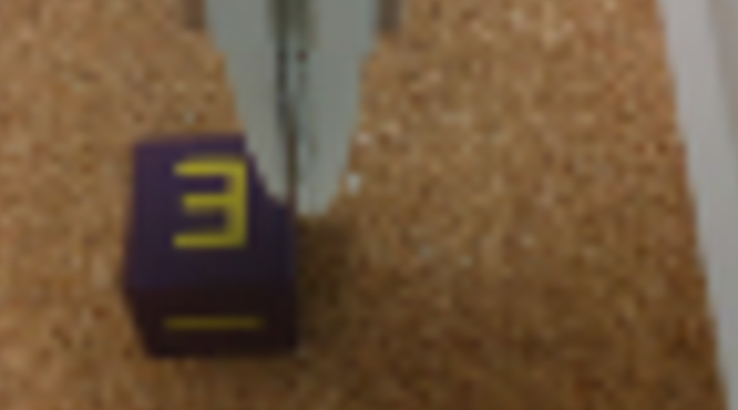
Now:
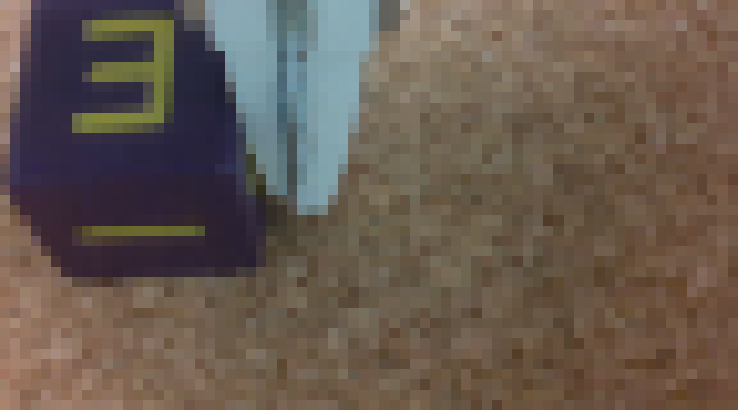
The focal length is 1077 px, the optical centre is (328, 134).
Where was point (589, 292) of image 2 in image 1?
[117, 369]
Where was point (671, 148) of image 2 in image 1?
hidden
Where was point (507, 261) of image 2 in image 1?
[61, 348]
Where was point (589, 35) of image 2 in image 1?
hidden
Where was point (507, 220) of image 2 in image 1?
[66, 316]
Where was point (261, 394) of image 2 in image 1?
out of view
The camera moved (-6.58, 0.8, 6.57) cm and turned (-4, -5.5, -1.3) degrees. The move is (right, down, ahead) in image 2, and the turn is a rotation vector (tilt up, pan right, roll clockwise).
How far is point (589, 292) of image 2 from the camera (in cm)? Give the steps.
In image 1: (117, 369)
Lens distortion: small
With the camera's turn undone = (117, 369) rotated by (4, 5.5, 1.3) degrees = (220, 285)
Parallax in x = 220 − 589 = -369 px
Pixels from centre = 220 − 328 = -108 px
Depth = (focal length × move right − pixels from centre × move ahead) / parallax = (1077 × (-6.58) − (-108) × 6.57) / (-369) = (-7086.66 − (-709.56)) / (-369) = -6377.1 / (-369) = 17.3 cm
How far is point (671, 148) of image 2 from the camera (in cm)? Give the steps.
In image 1: hidden, so can't triangulate
Estimated depth ≈ 18.7 cm
